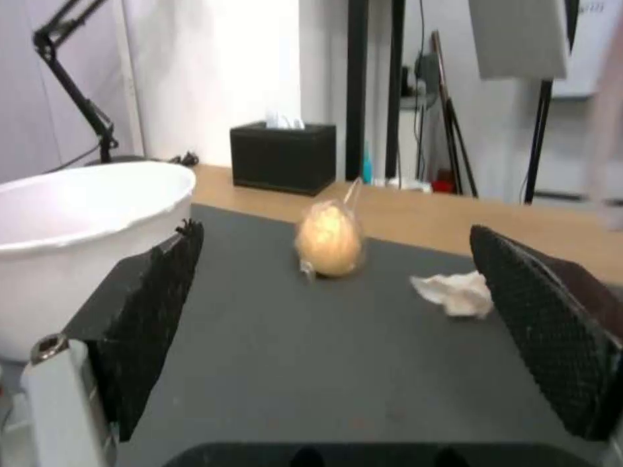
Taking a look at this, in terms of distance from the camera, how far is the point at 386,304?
34.8 centimetres

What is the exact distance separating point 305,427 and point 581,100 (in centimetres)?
269.1

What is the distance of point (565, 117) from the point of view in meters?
2.191

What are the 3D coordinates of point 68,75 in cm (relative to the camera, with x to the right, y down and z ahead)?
(-59.3, -29.0, 77.8)

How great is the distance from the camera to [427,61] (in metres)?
2.343

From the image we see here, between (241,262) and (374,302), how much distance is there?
18.4cm

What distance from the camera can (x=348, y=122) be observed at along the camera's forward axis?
852 millimetres

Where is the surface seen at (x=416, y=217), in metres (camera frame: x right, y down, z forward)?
(0.180, -0.021, 0.550)

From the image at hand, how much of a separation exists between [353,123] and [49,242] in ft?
2.363

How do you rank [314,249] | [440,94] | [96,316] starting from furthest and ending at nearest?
1. [440,94]
2. [314,249]
3. [96,316]

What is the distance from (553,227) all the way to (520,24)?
1171mm

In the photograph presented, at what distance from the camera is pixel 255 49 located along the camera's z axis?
2.497ft

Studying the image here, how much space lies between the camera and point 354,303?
0.352 metres

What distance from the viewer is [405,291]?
36.5 cm

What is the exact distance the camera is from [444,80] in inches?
96.76

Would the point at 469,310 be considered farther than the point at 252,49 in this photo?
No

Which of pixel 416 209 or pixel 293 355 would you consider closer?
pixel 293 355

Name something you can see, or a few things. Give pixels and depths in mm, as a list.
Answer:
- knotted bag (329,240): 374 mm
